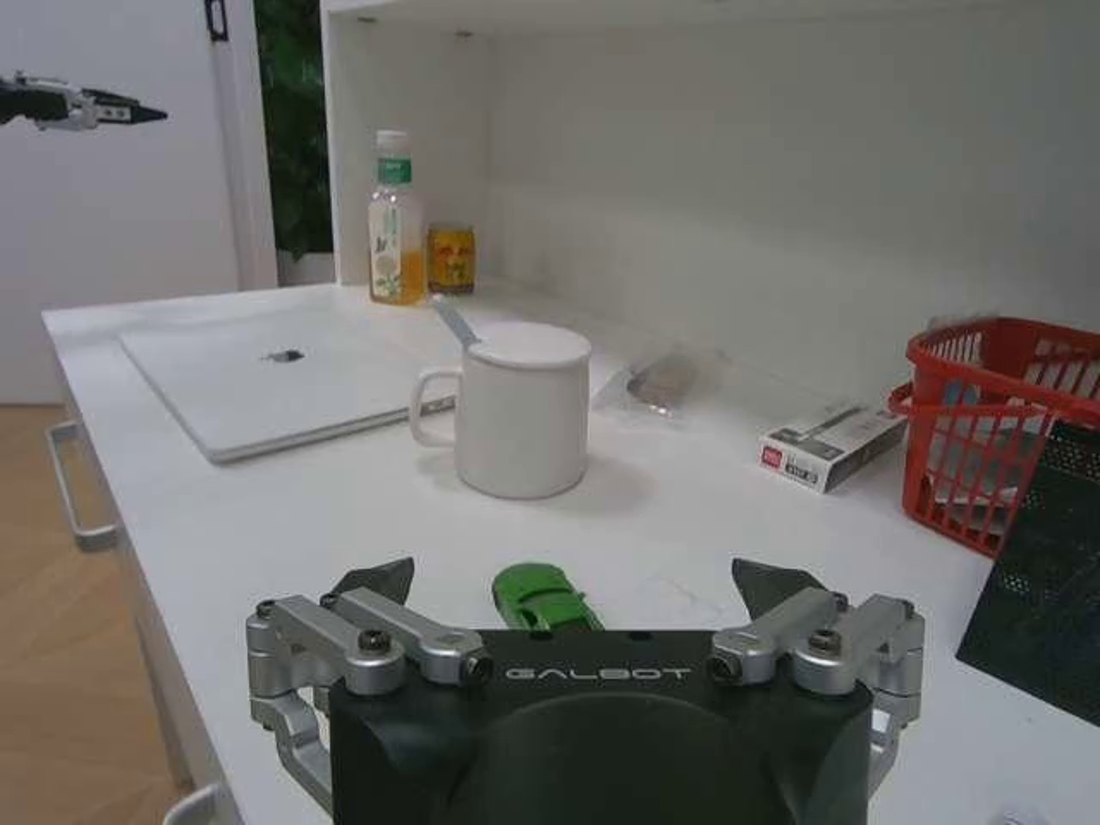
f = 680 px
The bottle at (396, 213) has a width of 6 cm.
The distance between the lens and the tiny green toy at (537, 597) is 32 cm.
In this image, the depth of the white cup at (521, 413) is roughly 42 cm.
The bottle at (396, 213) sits 80 cm from the camera.
